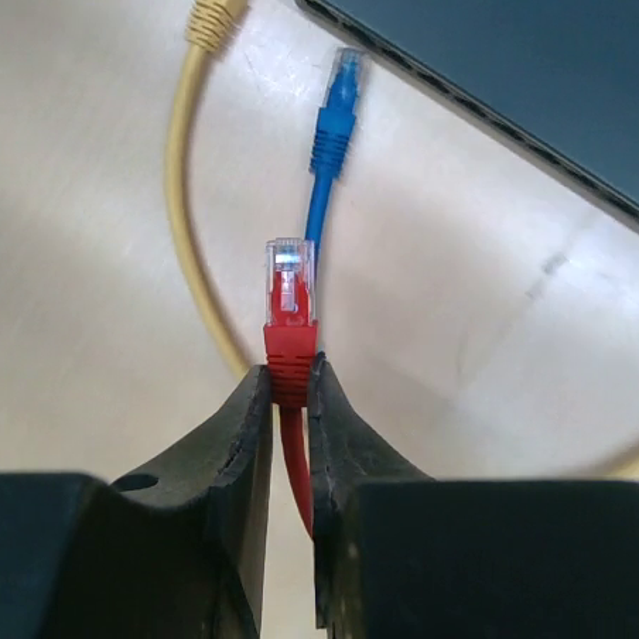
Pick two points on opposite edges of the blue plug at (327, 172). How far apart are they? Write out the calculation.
Physical size ≈ 7.1 cm
Edges: (315, 253), (347, 49)
Apparent size = √((347 - 315)² + (253 - 49)²) = 206 px
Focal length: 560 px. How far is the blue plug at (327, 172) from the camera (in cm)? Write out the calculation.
Depth = focal length · physical size / apparent size = 560 · 7.1 / 206 = 19.3 cm
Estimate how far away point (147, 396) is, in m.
0.225
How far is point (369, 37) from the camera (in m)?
0.176
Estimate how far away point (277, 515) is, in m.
0.230
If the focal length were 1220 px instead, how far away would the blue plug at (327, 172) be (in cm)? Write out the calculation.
Depth = focal length · physical size / apparent size = 1220 · 7.1 / 206 = 42.0 cm
